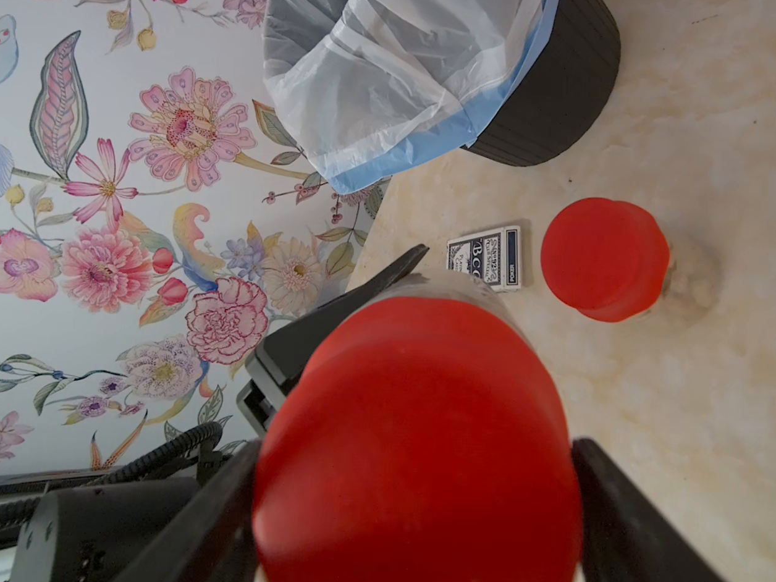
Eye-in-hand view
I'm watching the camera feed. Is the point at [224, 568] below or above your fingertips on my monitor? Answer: below
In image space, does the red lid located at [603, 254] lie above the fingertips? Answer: yes
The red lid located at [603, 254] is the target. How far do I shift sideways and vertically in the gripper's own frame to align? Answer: right: 11 centimeters; down: 3 centimeters
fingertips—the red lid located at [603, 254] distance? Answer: 19 centimeters
